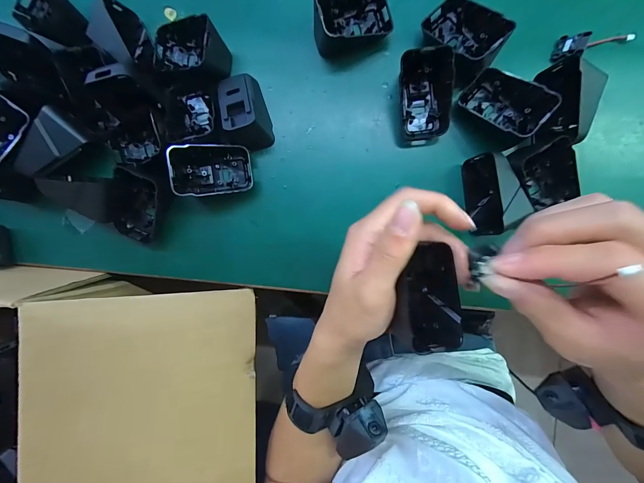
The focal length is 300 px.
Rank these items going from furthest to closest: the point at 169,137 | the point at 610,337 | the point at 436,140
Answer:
the point at 436,140
the point at 169,137
the point at 610,337

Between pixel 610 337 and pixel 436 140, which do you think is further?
pixel 436 140

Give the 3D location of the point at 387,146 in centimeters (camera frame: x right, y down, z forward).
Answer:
(6.3, -9.2, 29.0)

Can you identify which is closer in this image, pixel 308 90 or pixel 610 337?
pixel 610 337

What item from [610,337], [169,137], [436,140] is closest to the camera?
[610,337]

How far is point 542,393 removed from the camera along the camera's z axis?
25.5cm

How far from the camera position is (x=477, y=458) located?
277 millimetres

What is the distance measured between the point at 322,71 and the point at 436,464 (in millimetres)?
368

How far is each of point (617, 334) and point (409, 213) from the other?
0.117 meters

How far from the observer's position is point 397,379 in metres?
0.365

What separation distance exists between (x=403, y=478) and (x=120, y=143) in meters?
0.407

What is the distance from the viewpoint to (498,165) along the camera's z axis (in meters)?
0.243

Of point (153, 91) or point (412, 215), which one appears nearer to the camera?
point (412, 215)

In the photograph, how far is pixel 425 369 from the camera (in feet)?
1.211

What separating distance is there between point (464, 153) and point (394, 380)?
269 millimetres

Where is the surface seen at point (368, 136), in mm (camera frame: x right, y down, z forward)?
(44, -102, 289)

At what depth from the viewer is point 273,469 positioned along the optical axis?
306 mm

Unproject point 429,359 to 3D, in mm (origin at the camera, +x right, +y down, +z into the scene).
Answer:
(137, 149, 380)

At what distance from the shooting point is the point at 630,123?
10.79 inches

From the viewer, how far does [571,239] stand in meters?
0.140

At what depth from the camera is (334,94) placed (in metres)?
0.287

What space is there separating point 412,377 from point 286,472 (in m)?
0.173

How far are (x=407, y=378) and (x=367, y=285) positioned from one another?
243 mm
